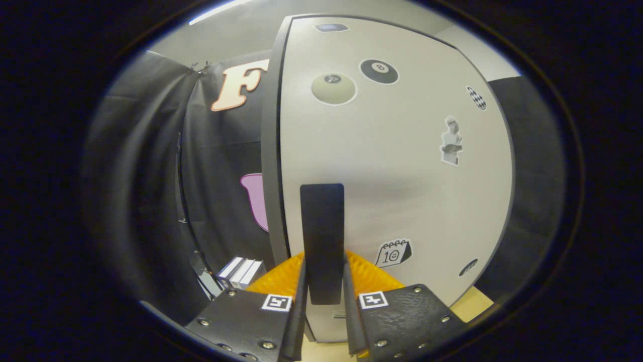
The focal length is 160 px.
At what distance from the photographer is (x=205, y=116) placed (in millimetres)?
549

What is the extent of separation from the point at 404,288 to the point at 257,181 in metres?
0.618

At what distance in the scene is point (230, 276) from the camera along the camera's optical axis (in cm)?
37.0

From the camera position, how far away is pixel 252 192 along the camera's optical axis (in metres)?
0.599

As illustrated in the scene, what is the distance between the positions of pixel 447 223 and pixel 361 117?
159mm

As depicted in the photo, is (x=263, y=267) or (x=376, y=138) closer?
(x=376, y=138)

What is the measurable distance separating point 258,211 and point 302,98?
575 mm

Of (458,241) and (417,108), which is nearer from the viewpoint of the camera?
(417,108)

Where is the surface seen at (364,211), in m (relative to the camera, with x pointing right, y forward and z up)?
(0.035, 0.140, -0.024)

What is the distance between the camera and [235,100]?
21.76 inches

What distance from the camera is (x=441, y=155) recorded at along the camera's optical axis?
134 mm

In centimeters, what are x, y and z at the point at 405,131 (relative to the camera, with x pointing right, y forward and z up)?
(7.3, 13.1, 5.9)

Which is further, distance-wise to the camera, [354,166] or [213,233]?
[213,233]

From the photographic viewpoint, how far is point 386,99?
0.414 feet

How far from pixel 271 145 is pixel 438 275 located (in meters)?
0.279

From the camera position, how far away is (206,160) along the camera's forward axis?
57.7 centimetres

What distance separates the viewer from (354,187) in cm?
13.7
